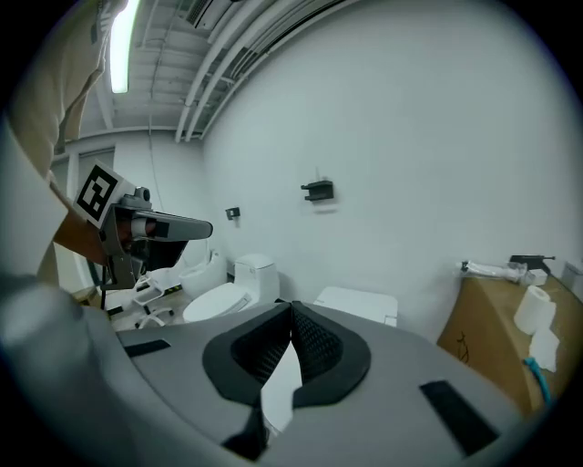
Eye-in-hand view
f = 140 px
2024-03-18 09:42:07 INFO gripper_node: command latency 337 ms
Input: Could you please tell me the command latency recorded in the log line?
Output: 337 ms
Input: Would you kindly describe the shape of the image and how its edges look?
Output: It is a wide fisheye-style view with dark, rounded corners.
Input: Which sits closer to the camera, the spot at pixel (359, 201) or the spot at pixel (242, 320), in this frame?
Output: the spot at pixel (242, 320)
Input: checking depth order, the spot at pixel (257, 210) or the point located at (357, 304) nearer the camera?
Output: the point located at (357, 304)
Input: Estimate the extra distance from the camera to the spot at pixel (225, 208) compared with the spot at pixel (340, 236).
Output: 897 mm
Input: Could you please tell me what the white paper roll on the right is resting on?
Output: A brown cardboard box
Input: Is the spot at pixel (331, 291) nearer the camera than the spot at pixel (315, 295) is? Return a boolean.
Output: true
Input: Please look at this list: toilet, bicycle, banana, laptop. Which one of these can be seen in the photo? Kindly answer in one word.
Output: Toilet
